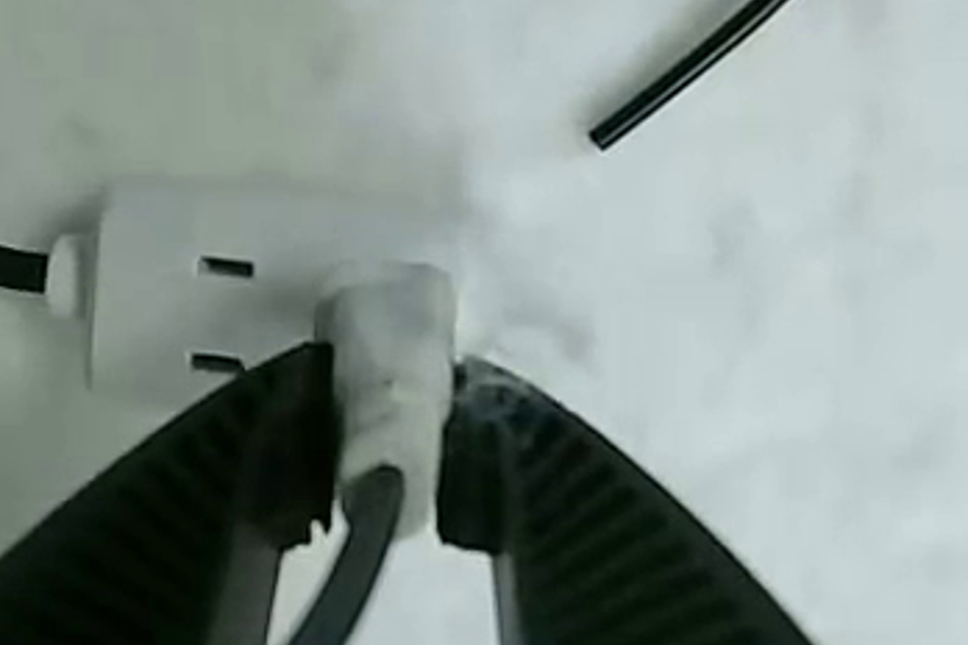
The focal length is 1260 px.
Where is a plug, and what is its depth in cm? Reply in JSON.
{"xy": [388, 332], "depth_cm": 13.1}
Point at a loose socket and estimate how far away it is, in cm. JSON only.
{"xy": [190, 296], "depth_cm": 16.3}
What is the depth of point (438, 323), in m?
0.134
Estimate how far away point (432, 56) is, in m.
0.164
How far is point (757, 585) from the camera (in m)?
0.098
